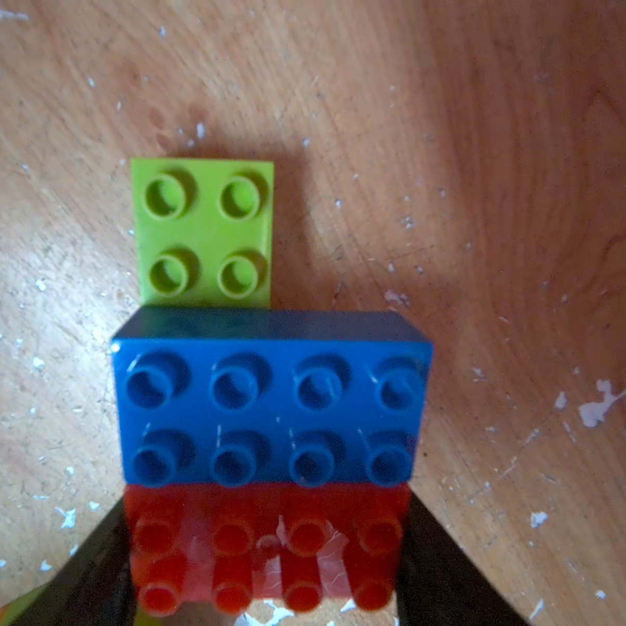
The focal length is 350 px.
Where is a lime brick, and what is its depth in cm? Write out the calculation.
Position in the image: (200, 201)
Edges: (134, 231), (271, 234)
Apparent size = √((271 - 134)² + (234 - 231)²) = 137 px
Actual size ≈ 3.0 cm
Distance from the camera = focal length · actual size / apparent size = 350 · 3.0 / 137 = 7.7 cm
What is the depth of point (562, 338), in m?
0.112
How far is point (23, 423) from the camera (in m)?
0.109
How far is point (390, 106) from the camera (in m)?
0.092
